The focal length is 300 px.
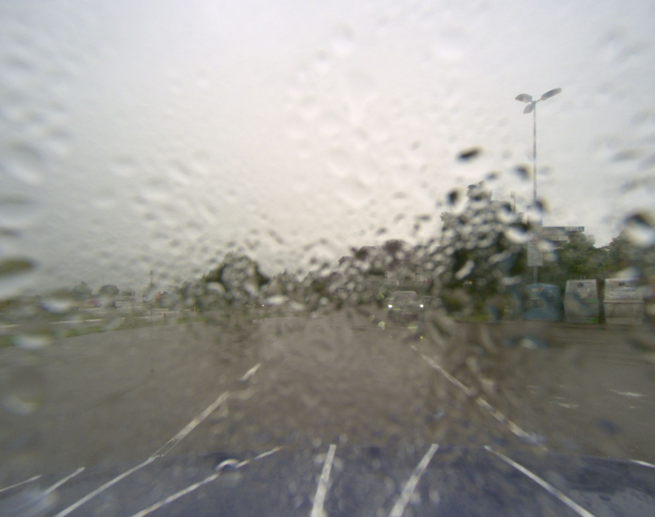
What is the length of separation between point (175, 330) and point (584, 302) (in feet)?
55.2

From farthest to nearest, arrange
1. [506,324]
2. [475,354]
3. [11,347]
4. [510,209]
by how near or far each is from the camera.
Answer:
[510,209] > [506,324] > [11,347] > [475,354]

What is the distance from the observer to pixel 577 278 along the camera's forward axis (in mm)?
12758

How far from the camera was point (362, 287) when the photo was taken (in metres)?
46.5

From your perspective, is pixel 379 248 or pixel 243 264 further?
pixel 379 248

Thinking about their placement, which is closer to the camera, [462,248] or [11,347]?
[11,347]

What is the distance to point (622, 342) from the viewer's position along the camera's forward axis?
27.3ft

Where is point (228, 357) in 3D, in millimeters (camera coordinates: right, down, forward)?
(-2633, 2639, 7851)

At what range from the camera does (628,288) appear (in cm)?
1029

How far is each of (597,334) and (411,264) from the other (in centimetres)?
5419

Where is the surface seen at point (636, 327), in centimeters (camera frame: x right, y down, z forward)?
(1085, 241, 1010)

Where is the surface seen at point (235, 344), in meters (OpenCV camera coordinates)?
(-3.11, 2.96, 10.07)

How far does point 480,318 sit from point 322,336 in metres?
8.73

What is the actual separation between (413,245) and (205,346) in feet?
203

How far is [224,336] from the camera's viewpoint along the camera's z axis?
37.5 ft

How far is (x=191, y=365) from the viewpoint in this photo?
23.0 feet

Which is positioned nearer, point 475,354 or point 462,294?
point 475,354

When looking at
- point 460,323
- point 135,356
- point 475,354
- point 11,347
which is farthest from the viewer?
point 460,323

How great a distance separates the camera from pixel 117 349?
9201 mm

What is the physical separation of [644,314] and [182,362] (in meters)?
14.6

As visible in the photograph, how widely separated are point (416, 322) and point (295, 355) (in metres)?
9.68

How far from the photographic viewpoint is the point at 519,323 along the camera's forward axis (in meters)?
12.5

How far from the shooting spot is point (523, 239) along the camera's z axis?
57.3ft
